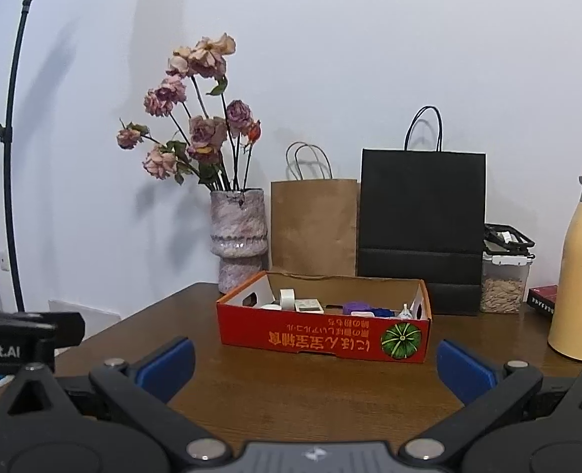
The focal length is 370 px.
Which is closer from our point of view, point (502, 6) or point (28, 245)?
point (502, 6)

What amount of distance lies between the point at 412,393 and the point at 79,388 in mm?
437

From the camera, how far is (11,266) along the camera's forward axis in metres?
0.80

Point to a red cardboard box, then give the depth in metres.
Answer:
(324, 336), 0.535 metres

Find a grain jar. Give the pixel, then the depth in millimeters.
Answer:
[504,286], 668 millimeters

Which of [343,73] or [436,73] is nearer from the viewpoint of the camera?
[436,73]

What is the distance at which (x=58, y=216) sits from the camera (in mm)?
1182

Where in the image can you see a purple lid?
[356,307]

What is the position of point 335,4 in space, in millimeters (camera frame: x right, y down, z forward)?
(100, -581, 792)

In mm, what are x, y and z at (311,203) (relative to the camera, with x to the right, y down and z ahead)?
(45, -73, 822)

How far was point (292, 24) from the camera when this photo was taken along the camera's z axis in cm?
83.2

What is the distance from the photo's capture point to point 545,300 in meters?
0.64

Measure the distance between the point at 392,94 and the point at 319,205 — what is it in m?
0.31

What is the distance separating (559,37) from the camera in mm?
631

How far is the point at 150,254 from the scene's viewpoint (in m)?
1.06

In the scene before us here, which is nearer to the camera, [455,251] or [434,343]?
[434,343]

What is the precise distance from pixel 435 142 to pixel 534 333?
1.528 feet

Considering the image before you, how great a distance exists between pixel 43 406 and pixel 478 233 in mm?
735

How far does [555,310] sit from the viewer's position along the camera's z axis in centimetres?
50.6

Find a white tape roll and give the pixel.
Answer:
(287,297)

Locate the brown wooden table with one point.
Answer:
(316, 396)

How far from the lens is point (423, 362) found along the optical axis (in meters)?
0.50
